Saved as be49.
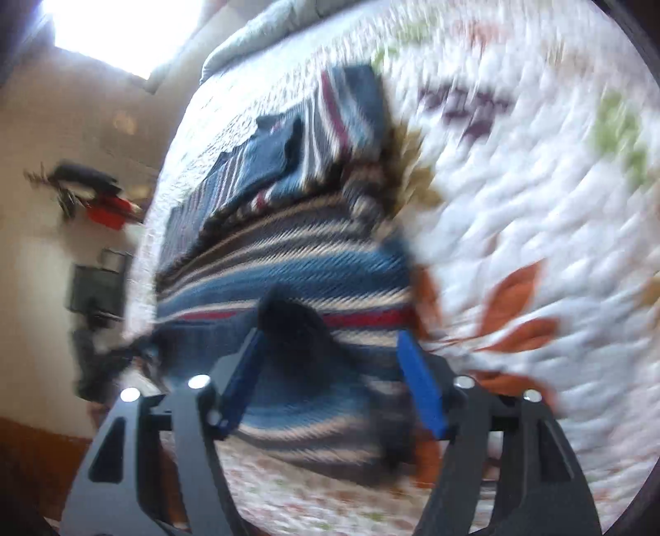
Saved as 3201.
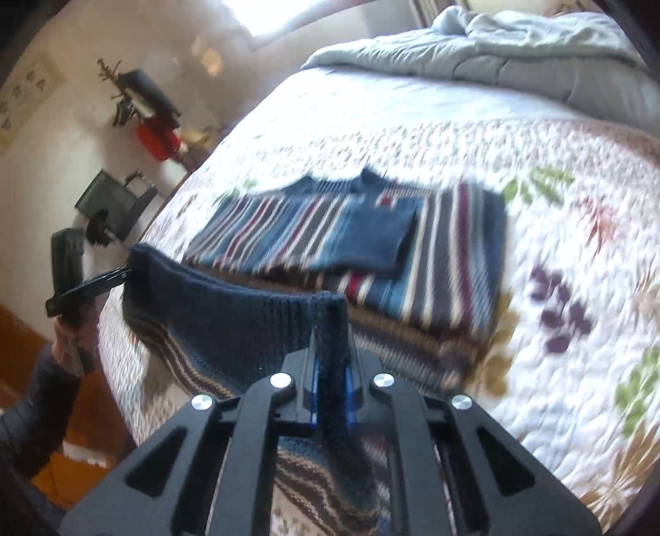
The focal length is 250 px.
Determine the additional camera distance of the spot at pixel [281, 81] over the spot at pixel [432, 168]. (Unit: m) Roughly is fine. 1.38 m
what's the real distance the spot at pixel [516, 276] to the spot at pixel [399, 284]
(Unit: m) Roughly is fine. 0.12 m
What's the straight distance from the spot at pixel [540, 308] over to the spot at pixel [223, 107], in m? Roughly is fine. 2.99 m
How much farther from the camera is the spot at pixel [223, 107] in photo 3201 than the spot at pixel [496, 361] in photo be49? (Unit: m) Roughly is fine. 2.02 m
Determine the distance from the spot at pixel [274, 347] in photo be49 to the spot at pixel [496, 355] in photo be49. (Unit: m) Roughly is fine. 0.16 m
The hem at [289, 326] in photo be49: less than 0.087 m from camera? no
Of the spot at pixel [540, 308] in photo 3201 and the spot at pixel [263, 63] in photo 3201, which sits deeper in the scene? the spot at pixel [263, 63] in photo 3201
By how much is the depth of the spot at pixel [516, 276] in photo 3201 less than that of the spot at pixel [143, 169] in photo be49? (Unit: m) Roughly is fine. 1.92 m
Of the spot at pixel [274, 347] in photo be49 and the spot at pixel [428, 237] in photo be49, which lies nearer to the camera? the spot at pixel [428, 237] in photo be49
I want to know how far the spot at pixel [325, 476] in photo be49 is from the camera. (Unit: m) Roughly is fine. 0.15 m
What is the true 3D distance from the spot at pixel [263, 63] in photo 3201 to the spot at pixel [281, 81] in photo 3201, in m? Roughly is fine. 0.25 m
